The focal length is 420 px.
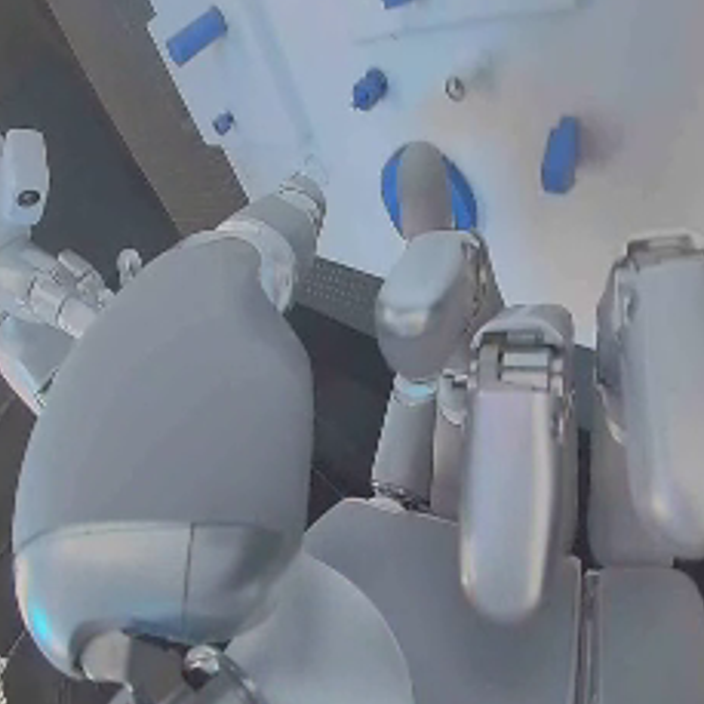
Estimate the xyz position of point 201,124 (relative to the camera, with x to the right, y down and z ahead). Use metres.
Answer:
(-0.132, -0.154, 0.323)

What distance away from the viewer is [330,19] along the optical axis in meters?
0.18

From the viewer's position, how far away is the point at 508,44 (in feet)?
0.44

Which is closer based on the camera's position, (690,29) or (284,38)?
(690,29)

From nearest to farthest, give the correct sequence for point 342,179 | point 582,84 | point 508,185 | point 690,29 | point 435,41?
point 690,29
point 582,84
point 435,41
point 508,185
point 342,179

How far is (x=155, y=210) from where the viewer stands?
1.08m

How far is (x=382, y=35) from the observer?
164mm

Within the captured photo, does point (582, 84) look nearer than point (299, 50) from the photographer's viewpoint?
Yes

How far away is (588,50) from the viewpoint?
0.12m

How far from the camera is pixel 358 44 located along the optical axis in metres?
0.18

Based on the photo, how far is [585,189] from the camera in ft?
0.52

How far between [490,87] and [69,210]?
3.708 feet

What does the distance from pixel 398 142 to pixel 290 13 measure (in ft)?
0.27

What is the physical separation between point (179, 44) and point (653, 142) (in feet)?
0.79

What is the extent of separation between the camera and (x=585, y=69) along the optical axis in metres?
0.12

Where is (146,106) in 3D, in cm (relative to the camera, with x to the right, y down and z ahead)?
(-25.4, -23.1, 43.2)

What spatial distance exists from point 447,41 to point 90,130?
1085mm
